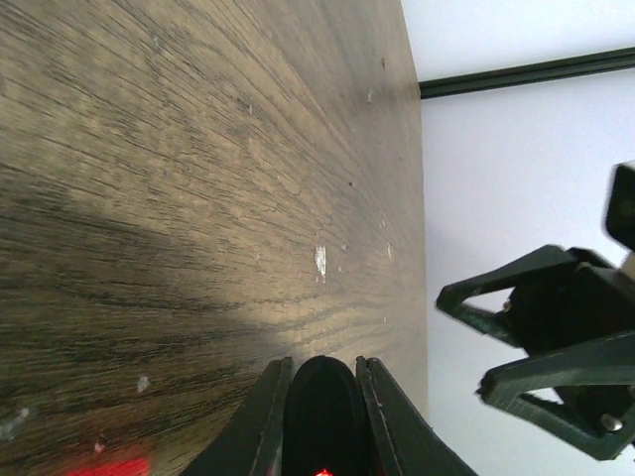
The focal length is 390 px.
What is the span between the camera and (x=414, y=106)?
0.714m

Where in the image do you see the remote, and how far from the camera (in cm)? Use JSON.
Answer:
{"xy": [319, 413], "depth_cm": 6.8}

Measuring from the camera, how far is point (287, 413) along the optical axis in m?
0.067

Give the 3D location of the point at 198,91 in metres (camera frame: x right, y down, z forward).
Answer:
(-0.034, -0.041, 0.107)

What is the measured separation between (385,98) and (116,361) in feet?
1.290

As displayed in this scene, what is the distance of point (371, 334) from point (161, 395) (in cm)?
22.8

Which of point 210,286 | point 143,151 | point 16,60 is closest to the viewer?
point 16,60

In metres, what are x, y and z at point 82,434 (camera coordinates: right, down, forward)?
(-0.044, 0.035, 0.070)

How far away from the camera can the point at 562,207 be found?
29.92 inches

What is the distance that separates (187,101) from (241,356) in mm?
77

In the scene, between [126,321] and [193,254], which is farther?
[193,254]

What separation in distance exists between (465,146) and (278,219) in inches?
31.00

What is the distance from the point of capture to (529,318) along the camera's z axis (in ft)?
0.746

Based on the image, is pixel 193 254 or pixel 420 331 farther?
pixel 420 331

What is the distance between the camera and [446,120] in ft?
2.829

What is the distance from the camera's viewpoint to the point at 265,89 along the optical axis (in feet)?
0.479

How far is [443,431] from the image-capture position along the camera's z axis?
76.7 centimetres

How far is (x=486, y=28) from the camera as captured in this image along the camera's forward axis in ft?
2.333
